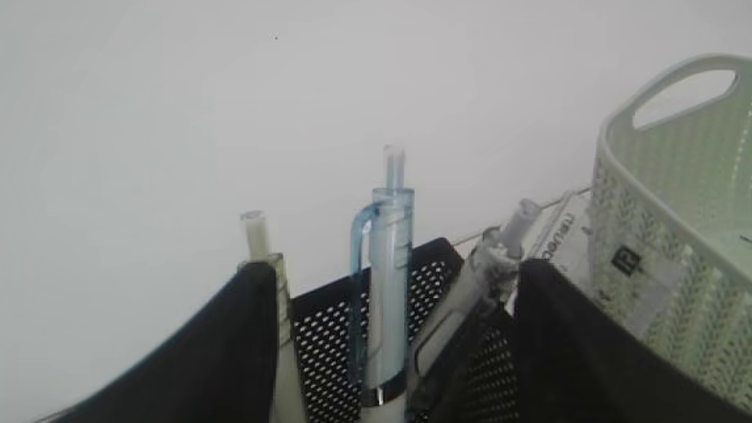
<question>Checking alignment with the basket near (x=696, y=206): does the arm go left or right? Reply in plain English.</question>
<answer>I'm going with right.</answer>
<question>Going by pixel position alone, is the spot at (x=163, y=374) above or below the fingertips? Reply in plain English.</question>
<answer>In the image, the spot at (x=163, y=374) is below the fingertips.</answer>
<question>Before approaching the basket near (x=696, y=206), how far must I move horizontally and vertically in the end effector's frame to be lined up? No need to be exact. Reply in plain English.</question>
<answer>The gripper should go 152 millimetres to the right and 76 millimetres down.</answer>
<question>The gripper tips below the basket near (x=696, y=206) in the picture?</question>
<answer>Yes.</answer>
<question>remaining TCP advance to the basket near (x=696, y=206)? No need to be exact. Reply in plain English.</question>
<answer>About 189 millimetres, forward only.</answer>
